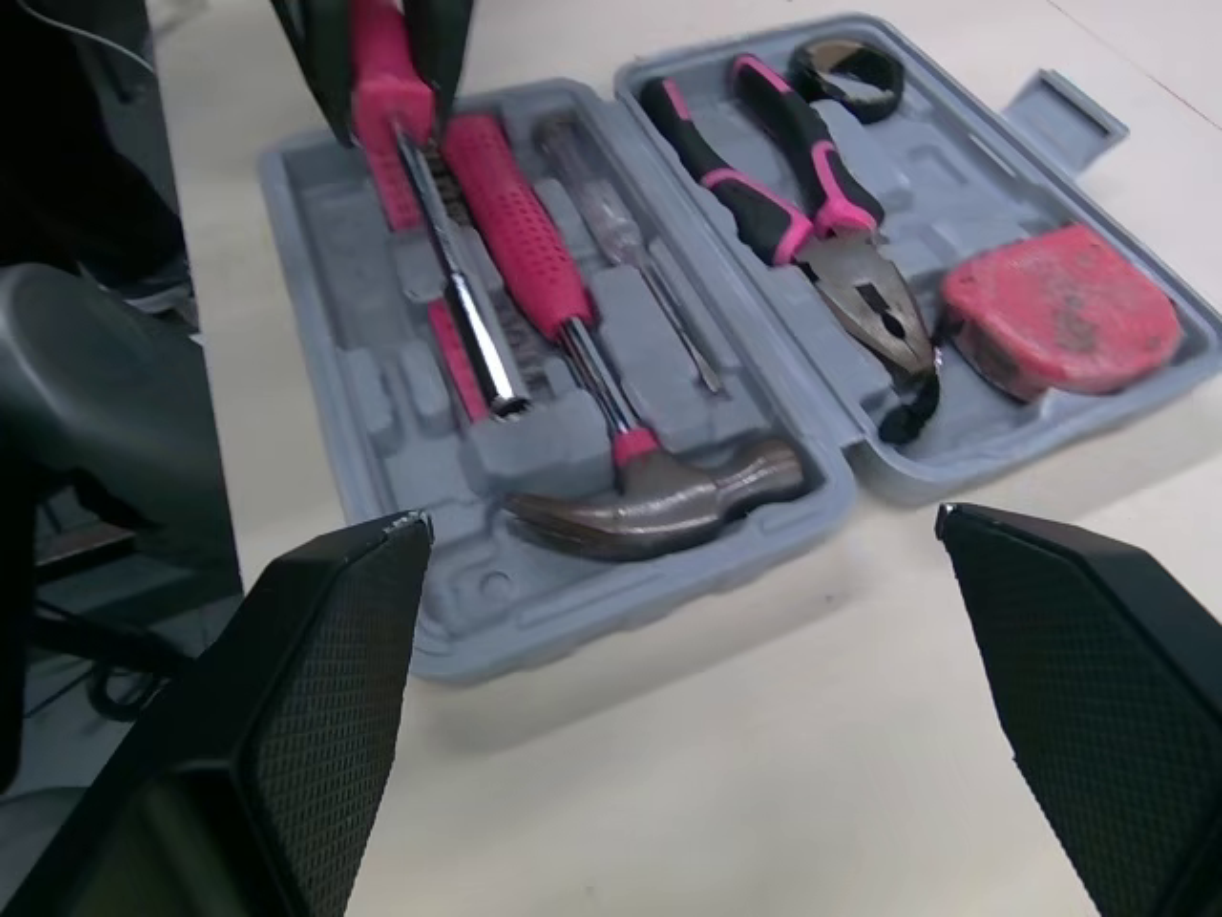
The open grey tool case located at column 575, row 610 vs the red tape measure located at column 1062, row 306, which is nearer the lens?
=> Pretty sure it's the open grey tool case.
